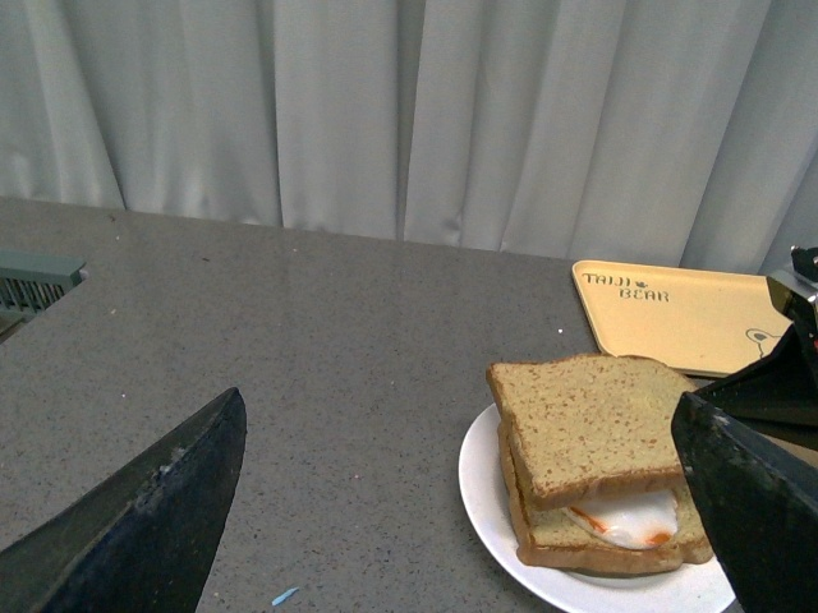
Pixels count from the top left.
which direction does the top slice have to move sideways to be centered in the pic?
left
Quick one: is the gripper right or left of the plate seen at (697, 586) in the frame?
left
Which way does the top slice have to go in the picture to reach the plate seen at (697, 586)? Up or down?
down
